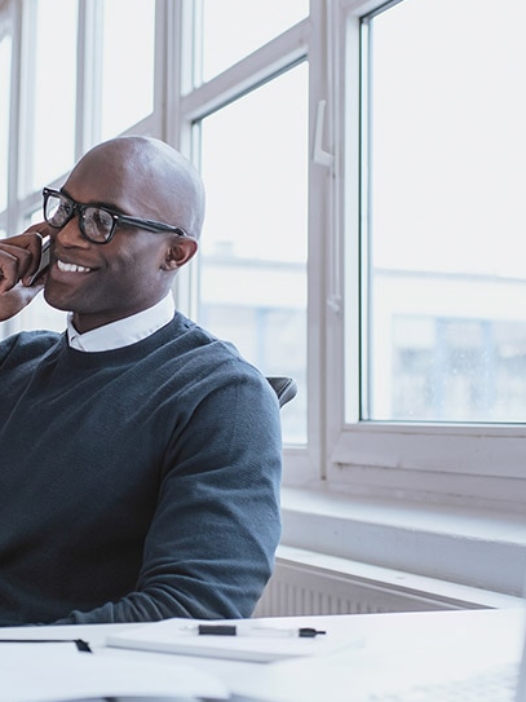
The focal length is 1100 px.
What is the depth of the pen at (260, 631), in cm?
103.3
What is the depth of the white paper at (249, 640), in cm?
97.8
